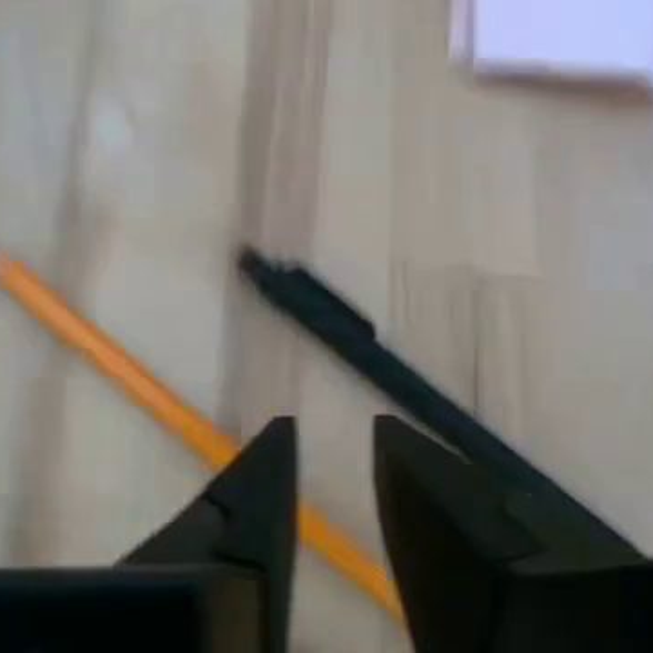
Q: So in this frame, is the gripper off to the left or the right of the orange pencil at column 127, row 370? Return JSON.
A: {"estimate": "right"}
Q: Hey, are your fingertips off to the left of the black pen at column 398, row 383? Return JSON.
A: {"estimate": true}
